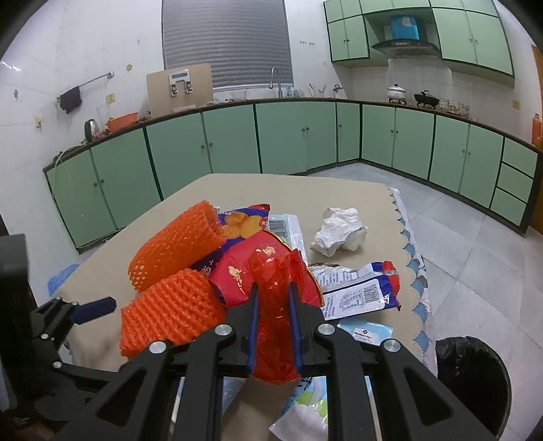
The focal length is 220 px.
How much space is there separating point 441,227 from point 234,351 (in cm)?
157.0

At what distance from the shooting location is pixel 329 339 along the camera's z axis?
2.63 inches

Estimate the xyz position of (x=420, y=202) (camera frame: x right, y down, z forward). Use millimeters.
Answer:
(1208, -164, 1450)

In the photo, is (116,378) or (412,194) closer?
(116,378)

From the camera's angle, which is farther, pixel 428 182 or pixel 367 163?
pixel 367 163

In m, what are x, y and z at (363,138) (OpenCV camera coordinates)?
(1.106, -1.014, 2.314)

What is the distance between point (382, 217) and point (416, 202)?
1480 millimetres

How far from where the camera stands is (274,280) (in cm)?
10.4

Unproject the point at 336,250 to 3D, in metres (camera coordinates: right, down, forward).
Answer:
(0.089, 0.041, 0.287)

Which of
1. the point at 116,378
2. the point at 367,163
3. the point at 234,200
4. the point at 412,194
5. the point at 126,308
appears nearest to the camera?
the point at 116,378

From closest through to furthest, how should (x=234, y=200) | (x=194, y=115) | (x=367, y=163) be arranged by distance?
1. (x=234, y=200)
2. (x=194, y=115)
3. (x=367, y=163)

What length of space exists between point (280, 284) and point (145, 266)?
0.171 meters

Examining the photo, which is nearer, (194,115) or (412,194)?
(194,115)

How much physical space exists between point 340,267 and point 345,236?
0.065 m

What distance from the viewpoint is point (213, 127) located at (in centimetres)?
151.8

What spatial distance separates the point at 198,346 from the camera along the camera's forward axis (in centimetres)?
6.4

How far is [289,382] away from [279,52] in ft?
9.044

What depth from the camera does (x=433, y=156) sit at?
158.8 cm

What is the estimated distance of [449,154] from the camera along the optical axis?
1.422 metres

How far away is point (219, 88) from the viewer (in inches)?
72.02

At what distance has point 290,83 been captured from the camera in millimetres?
2177

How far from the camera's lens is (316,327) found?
0.244 ft

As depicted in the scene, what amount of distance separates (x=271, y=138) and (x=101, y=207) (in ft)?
5.001
